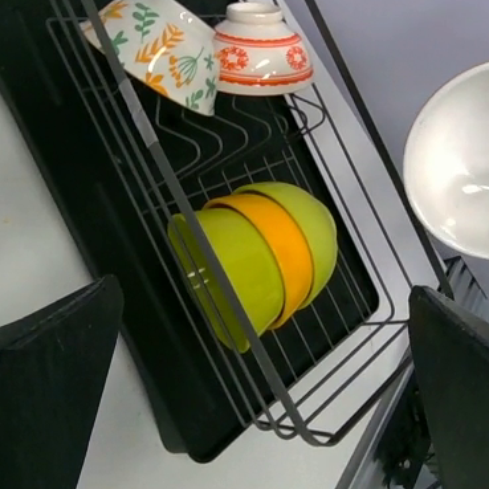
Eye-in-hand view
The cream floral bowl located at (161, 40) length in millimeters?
93 mm
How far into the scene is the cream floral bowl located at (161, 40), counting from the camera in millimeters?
358 mm
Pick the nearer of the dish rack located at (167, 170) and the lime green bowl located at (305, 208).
The dish rack
